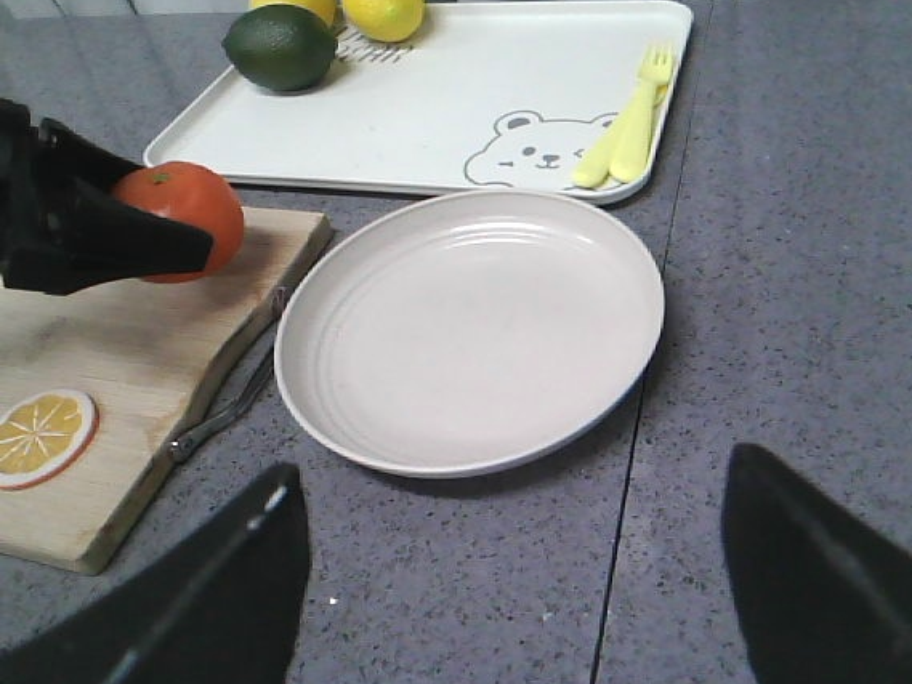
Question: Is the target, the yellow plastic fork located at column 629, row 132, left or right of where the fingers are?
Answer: right

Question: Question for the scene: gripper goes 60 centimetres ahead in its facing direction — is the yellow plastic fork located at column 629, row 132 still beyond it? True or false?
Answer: false

